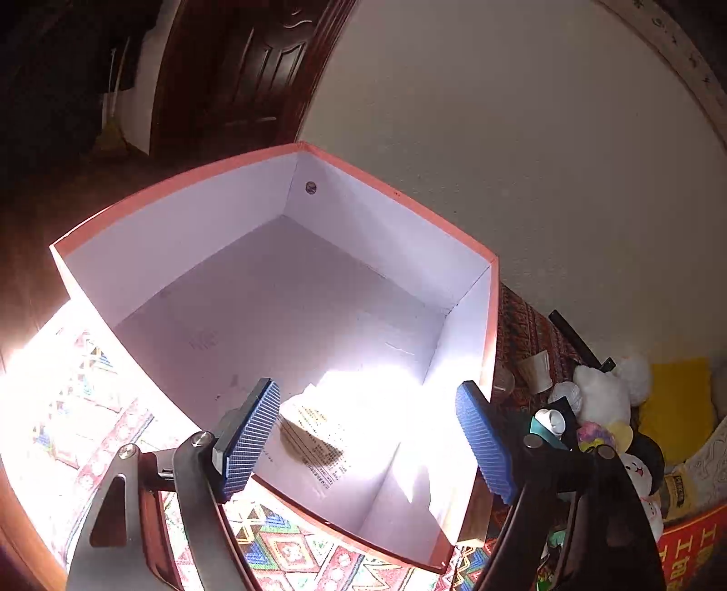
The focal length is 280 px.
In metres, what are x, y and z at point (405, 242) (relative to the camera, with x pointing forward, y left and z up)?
(0.331, -0.053, 0.078)

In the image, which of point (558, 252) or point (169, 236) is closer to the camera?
point (169, 236)

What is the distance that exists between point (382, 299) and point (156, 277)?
25.8 cm

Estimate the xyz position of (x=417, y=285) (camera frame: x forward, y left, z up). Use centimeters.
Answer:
(36.2, -7.2, 2.8)

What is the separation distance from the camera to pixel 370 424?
24.3cm

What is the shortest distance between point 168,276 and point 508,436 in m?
0.294

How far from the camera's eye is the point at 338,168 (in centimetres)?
30.3

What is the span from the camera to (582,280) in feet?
1.514

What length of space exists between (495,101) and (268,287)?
19.83 inches

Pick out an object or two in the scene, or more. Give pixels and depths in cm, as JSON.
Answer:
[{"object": "open pink box", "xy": [173, 191], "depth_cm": 17.5}]

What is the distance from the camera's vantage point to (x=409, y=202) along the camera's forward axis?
12.05 inches

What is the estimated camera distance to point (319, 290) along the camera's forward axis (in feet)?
1.036

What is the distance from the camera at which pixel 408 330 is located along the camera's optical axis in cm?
33.1

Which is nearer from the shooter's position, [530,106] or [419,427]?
[419,427]

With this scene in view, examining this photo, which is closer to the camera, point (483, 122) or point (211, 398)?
point (211, 398)

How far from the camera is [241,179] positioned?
245 millimetres

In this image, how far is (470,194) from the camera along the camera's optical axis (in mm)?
502

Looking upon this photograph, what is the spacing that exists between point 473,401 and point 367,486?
0.547ft
